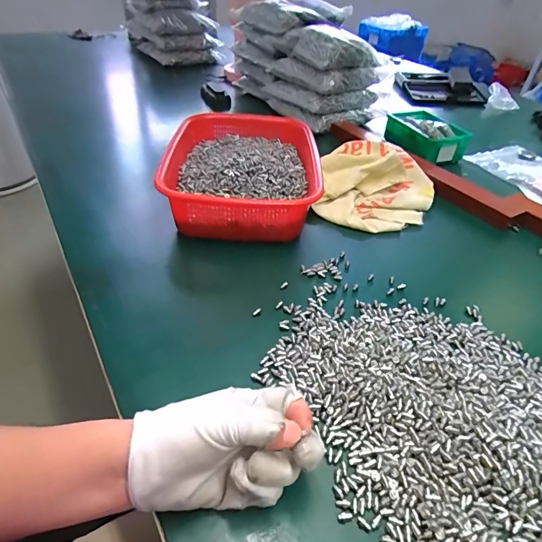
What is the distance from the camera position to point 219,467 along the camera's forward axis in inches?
9.39

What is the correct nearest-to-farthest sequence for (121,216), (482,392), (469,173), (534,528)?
1. (534,528)
2. (482,392)
3. (121,216)
4. (469,173)

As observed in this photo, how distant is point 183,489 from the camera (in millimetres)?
230

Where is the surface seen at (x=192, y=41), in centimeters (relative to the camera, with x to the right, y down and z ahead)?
(-23.7, -69.3, 114.0)

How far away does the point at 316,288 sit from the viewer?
1.396 feet

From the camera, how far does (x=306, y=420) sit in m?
0.244

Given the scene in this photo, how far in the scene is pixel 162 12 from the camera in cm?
116.1

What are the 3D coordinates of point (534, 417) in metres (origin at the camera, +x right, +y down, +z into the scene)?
(0.216, 0.120, 0.309)

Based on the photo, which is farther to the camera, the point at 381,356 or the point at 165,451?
the point at 381,356

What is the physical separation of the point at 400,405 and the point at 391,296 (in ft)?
0.477

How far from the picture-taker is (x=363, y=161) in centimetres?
58.2

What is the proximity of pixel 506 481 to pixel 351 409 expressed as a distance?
116 millimetres

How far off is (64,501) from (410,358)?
29.0cm

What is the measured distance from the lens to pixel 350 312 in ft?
1.315

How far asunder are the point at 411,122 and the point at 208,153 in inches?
17.33

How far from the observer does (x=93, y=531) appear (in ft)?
1.374

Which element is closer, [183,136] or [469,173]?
[183,136]

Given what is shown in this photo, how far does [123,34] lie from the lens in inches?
51.86

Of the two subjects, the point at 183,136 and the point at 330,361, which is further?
the point at 183,136

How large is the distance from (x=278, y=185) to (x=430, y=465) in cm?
36.2

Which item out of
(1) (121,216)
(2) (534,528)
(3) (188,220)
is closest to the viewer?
(2) (534,528)

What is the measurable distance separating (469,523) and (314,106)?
70.8 cm

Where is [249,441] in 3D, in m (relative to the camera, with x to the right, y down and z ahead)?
(-0.013, 0.102, 0.225)
